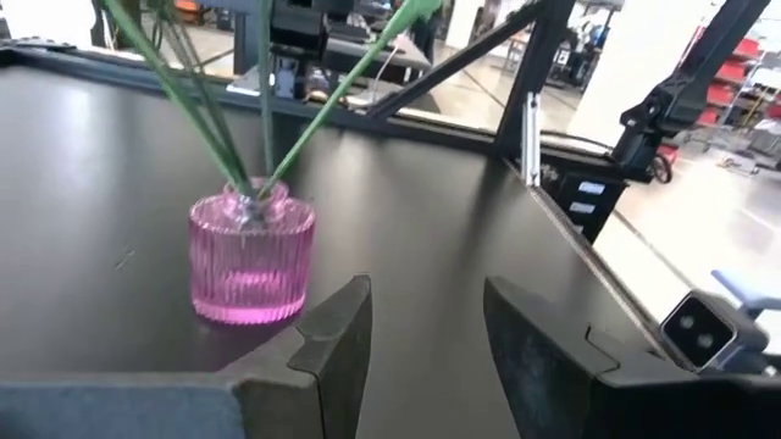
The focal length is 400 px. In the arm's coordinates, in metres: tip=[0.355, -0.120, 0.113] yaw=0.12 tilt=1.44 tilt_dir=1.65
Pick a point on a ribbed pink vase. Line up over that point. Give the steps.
Ribbed pink vase: pixel (250, 235)
Spot straight below the gripper: below the image
Error right in the image ~ -0.074 m
Error up in the image ~ 0.093 m
Image right, in the arm's axes = (cos(yaw), sin(yaw)) = (cos(0.12), sin(0.12)) = (0.993, 0.120)
Image up, in the arm's axes = (-sin(yaw), cos(yaw)) = (-0.120, 0.993)
Move = error right * image right + error up * image up = -0.074 * (0.993, 0.120) + 0.093 * (-0.120, 0.993) = (-0.085, 0.083) m
Target = tip + move = (0.355, -0.120) + (-0.085, 0.083) = (0.270, -0.037) m
Distance to move = sqrt((-0.085)**2 + 0.083**2) = 0.119 m
Lined up before moving (within 0.02 m)? 0.119 >= 0.02, so no
